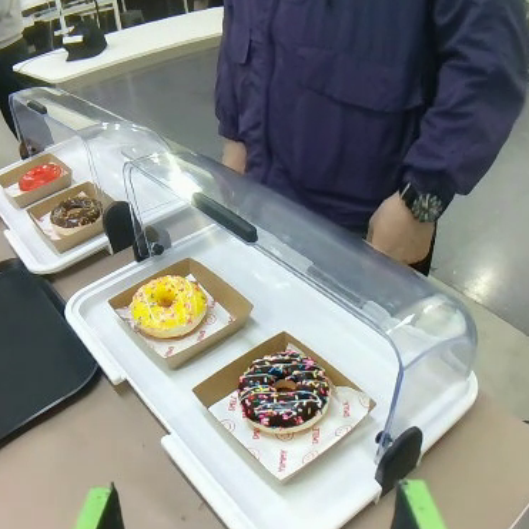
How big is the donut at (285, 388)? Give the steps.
Real size ≈ 9.0 cm
Opposite edges: (241, 403), (329, 381)
Size in the image = √((329 - 241)² + (403 - 381)²) = 91 px
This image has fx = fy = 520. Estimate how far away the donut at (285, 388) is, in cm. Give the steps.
Distance from the camera = focal length × real size / size in the image = 520 × 9.0 / 91 = 51.4 cm
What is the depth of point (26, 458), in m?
0.526
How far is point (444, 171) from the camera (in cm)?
59.1
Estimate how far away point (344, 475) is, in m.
0.474
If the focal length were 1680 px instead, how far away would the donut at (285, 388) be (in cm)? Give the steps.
Distance from the camera = focal length × real size / size in the image = 1680 × 9.0 / 91 = 166.2 cm
